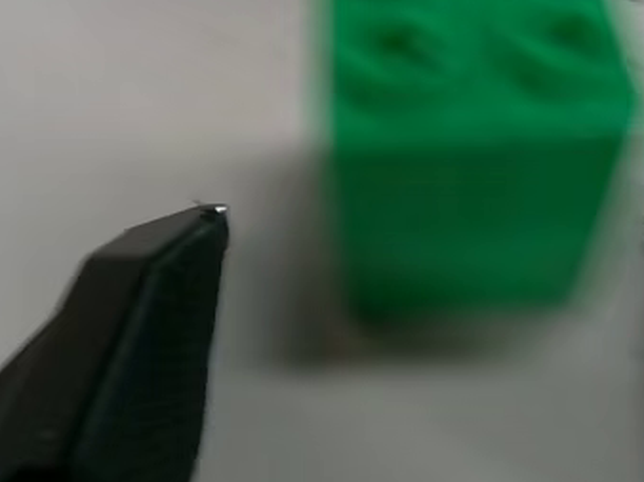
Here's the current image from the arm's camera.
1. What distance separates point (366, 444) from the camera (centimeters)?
9.1
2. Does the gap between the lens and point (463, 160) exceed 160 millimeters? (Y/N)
N
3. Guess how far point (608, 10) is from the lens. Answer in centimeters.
7.5
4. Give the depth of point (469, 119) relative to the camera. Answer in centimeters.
7.0
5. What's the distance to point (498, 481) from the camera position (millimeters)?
88
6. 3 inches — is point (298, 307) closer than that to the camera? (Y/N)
N
